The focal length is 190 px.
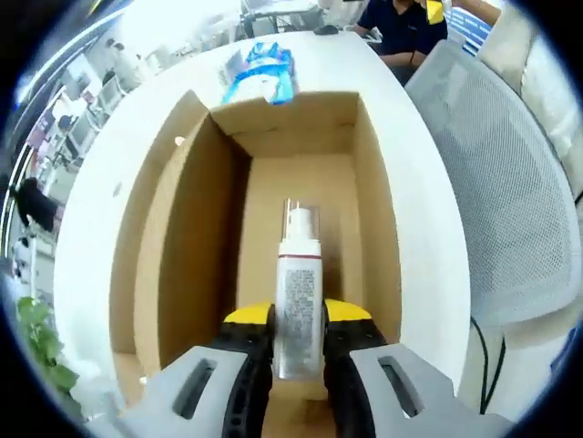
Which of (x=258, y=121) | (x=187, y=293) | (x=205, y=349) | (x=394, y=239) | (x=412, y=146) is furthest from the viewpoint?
(x=412, y=146)

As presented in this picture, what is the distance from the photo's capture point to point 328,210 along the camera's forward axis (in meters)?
0.203

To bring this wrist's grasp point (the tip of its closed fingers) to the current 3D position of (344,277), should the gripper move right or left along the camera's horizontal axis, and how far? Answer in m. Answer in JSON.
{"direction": "right", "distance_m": 0.047}

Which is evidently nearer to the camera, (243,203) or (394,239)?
(394,239)

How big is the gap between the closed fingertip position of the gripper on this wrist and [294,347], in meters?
0.041

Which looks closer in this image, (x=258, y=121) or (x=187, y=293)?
(x=187, y=293)

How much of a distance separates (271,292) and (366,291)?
0.299 ft

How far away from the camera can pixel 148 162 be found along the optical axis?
8.66 inches

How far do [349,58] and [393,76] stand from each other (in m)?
0.121

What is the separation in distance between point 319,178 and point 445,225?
0.548ft

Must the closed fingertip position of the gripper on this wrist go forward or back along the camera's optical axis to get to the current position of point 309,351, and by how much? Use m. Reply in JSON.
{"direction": "back", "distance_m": 0.036}

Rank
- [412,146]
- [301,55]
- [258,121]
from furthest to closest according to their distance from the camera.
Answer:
[301,55]
[412,146]
[258,121]

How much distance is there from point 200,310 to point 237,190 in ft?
0.463

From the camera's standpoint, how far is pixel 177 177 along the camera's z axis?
0.136m

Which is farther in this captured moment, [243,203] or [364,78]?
[364,78]

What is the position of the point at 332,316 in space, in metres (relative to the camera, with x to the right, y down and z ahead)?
(0.017, 0.050, 0.088)

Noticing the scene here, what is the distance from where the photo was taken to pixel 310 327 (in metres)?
0.094

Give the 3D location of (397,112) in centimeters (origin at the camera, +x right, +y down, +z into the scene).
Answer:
(16.5, -17.4, 25.6)

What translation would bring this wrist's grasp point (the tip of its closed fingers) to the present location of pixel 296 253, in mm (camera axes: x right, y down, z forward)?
(1, -29, -8)

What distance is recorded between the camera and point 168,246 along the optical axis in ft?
0.386

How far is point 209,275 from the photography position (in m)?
0.162

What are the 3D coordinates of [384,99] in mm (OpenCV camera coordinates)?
(154, -211, 272)

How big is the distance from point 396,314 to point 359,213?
12.4cm

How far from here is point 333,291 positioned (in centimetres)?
17.2

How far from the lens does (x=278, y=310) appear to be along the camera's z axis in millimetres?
101

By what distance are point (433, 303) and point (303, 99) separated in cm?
24.4

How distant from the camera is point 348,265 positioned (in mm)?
180
